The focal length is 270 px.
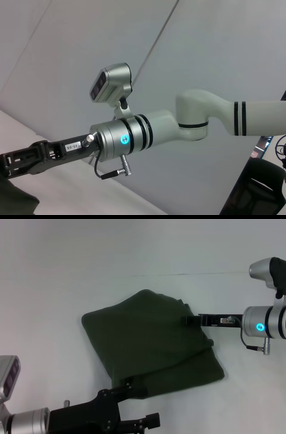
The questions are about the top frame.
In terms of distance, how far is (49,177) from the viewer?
0.575 metres

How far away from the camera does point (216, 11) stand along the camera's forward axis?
0.839 m

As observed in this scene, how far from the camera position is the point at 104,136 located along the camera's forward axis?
43.4 cm

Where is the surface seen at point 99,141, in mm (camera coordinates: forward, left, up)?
(437, 66, -51)

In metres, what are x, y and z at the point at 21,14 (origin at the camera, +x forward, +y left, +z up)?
(0.935, 0.403, 0.322)

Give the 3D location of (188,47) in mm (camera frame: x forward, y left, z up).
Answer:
(835, -149, 190)

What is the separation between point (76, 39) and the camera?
894 millimetres

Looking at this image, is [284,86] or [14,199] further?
[284,86]

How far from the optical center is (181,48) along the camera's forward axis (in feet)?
2.746

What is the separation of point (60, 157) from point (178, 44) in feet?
1.850

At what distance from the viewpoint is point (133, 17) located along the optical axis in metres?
0.870

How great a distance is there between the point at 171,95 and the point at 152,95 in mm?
57

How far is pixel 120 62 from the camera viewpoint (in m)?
0.861

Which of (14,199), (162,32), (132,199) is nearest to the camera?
(14,199)

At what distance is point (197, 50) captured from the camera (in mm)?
830

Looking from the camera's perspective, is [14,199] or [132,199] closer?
[14,199]

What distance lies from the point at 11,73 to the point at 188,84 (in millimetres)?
588

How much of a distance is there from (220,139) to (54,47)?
1.984 feet

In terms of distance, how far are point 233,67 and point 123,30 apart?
358 millimetres

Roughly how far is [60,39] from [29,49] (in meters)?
0.113

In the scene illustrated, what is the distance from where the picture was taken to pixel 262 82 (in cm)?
80.1

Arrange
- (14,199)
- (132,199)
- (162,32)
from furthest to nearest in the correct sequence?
1. (162,32)
2. (132,199)
3. (14,199)

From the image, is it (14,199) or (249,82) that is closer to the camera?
(14,199)
